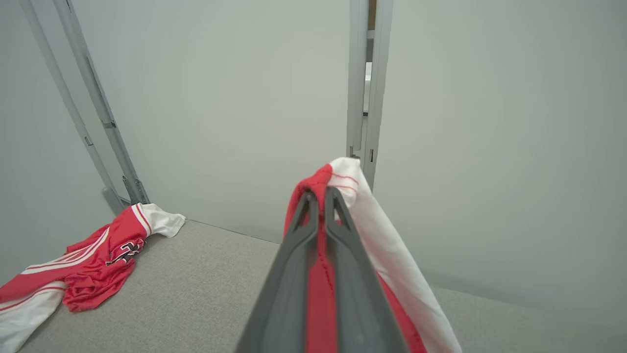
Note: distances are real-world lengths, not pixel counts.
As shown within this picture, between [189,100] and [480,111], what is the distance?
0.793 m

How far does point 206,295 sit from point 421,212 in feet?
1.711

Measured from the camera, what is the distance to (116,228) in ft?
1.637

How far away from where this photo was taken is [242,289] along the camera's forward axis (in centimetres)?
40.8

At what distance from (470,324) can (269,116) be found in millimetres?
620

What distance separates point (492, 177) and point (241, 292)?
1.839ft

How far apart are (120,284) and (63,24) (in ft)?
3.093

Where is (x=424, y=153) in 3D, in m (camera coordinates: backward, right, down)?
(-0.561, 0.257, -0.049)

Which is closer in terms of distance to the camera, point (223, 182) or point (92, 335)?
point (92, 335)

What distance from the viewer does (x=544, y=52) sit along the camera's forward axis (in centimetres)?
40.3

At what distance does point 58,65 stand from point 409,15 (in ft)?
3.886

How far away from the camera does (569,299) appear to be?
56.6cm

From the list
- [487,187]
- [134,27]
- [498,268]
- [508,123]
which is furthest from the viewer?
[134,27]

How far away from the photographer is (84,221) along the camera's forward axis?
37.99 inches

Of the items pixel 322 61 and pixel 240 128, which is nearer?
pixel 322 61

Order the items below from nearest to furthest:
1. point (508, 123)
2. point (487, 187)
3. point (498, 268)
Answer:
1. point (508, 123)
2. point (487, 187)
3. point (498, 268)

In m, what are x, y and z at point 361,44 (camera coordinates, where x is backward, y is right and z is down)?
(-0.510, 0.101, -0.275)

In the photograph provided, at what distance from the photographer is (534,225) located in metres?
0.532

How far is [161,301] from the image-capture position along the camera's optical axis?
0.390 m

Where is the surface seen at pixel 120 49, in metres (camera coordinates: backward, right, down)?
(-0.787, -0.649, -0.422)

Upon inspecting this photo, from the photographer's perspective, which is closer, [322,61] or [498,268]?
[322,61]

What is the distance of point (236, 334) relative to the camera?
342 millimetres

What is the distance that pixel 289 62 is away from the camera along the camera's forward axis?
23.06 inches
